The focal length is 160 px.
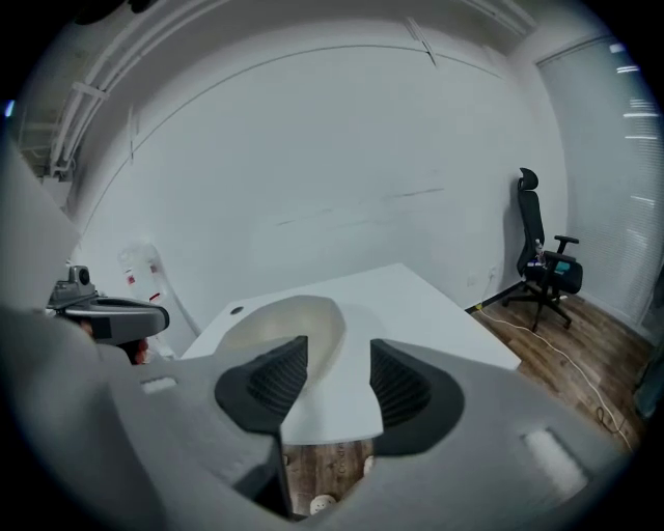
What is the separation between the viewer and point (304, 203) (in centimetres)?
83.6

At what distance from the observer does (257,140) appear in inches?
28.24

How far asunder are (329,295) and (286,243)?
17.60 inches

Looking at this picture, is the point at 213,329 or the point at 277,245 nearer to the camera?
the point at 213,329

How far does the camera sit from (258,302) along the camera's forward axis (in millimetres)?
687

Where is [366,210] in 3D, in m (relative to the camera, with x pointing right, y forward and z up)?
(0.189, 0.859, 0.288)

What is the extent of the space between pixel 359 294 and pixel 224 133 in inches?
46.17

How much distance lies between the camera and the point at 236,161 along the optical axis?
739 mm

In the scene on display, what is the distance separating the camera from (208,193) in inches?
30.39

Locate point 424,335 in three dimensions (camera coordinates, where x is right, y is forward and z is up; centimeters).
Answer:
(21.4, 31.9, -17.5)

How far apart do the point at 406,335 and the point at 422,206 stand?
825 mm

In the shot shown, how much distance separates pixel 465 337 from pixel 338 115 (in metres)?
1.117

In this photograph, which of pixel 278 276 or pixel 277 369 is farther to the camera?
pixel 278 276

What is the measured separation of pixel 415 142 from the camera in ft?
2.495

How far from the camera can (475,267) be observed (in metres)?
1.004

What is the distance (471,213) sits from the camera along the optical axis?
0.892 metres

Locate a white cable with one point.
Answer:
(517, 326)

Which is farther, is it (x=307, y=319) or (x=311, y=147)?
(x=311, y=147)
